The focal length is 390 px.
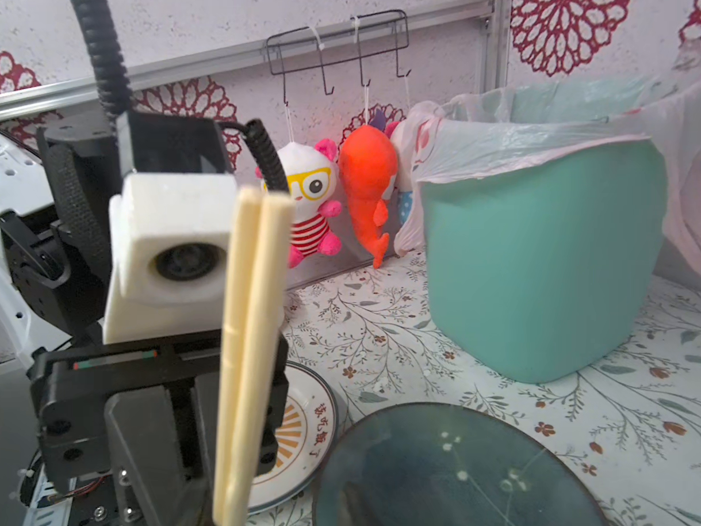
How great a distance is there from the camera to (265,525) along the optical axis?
331mm

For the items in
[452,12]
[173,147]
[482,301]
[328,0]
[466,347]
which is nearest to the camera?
[173,147]

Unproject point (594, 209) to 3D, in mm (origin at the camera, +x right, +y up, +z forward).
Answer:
(193, 39, 368)

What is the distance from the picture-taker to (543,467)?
0.357 metres

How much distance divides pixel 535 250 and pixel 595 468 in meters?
0.186

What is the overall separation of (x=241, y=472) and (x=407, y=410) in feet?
1.185

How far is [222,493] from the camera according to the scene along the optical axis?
0.238ft

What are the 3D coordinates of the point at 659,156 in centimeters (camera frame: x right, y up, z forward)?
(23.2, 7.5, 36.0)

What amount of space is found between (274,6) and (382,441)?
1.985 feet

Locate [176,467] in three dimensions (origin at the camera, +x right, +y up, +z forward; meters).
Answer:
(-0.057, -0.063, 0.115)

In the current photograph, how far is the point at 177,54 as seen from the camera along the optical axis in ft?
1.873

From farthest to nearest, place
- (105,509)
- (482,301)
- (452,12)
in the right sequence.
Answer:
1. (452,12)
2. (482,301)
3. (105,509)

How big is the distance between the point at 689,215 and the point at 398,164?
1.206 ft

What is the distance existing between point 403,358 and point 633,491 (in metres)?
0.234

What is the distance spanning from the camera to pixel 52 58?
1.630 ft

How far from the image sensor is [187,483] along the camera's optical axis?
0.115 metres

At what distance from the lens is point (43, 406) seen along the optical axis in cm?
11.2

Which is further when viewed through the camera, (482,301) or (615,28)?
(615,28)

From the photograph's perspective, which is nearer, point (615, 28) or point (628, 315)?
point (628, 315)

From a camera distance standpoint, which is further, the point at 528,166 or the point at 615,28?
the point at 615,28

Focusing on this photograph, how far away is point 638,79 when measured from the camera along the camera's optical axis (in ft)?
1.550

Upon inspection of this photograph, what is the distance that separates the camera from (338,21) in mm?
667

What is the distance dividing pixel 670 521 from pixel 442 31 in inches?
27.59
